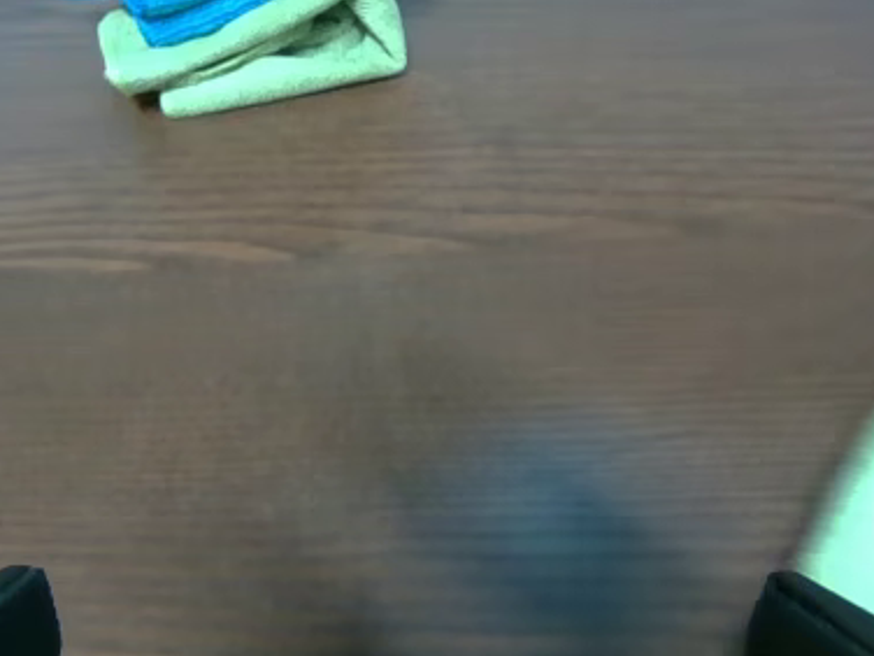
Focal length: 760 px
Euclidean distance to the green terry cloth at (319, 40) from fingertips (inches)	14
